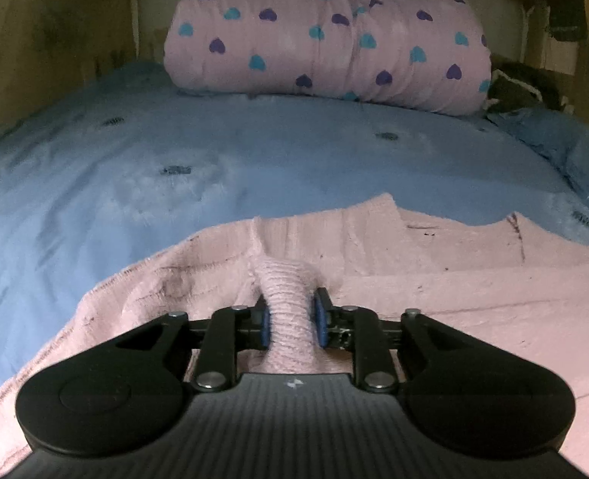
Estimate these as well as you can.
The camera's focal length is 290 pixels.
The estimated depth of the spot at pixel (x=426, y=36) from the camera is 0.496 meters.
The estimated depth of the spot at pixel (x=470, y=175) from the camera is 0.349 meters.
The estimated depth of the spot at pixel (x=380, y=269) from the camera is 0.203 meters.
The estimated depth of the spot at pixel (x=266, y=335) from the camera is 0.103 meters.
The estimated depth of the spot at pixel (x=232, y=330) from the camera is 0.088 meters.
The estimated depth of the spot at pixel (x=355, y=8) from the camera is 0.516 meters.
